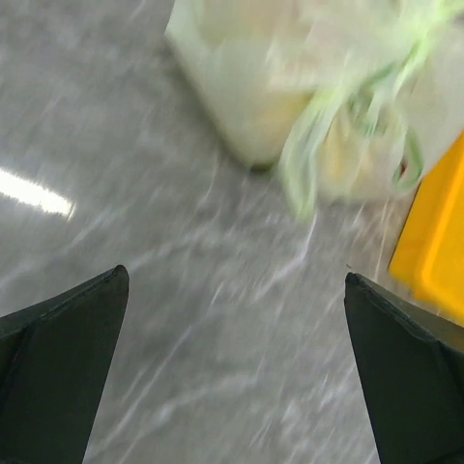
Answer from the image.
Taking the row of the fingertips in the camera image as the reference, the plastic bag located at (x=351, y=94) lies above it.
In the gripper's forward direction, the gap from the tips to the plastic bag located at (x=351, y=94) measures 0.180 m.
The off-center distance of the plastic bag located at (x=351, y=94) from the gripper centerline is 0.079 m right.
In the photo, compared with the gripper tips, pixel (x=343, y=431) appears lower.
